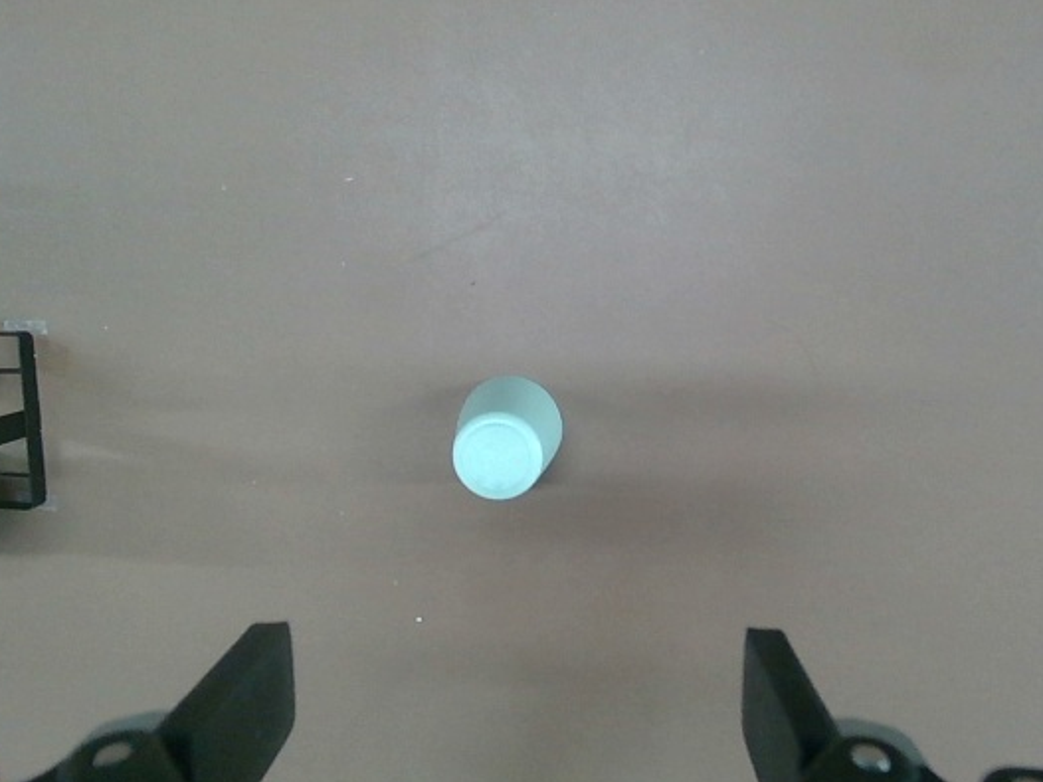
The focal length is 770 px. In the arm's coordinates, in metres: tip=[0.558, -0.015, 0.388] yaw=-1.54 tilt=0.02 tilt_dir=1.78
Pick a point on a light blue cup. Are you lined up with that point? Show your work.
Light blue cup: pixel (507, 438)
Spot straight below the gripper: (569, 385)
Offset right in the picture ~ -0.036 m
Offset up in the picture ~ -0.021 m
Picture right, in the arm's axes = (cos(yaw), sin(yaw)) = (cos(-1.54), sin(-1.54)) = (0.031, -1.000)
Picture up, in the arm's axes = (-sin(yaw), cos(yaw)) = (1.000, 0.031)
Move = offset right * picture right + offset up * picture up = -0.036 * (0.031, -1.000) + (-0.021) * (1.000, 0.031) = (-0.022, 0.035) m
Target = tip + move = (0.558, -0.015) + (-0.022, 0.035) = (0.536, 0.020) m
Distance to move = sqrt((-0.022)**2 + 0.035**2) = 0.041 m
Lined up (within 0.02 m)? 0.041 >= 0.02, so no
